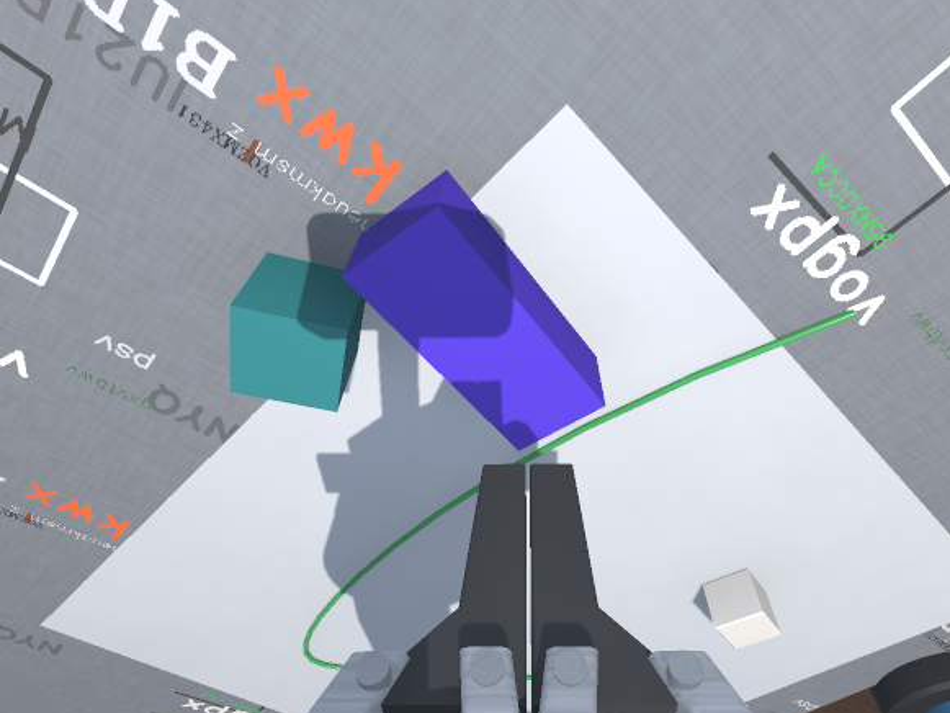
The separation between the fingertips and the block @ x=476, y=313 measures ten centimetres.
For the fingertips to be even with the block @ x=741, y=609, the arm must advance eleven centimetres.
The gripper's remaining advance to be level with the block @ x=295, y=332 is nine centimetres.
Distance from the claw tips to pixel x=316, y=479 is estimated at twenty-one centimetres.
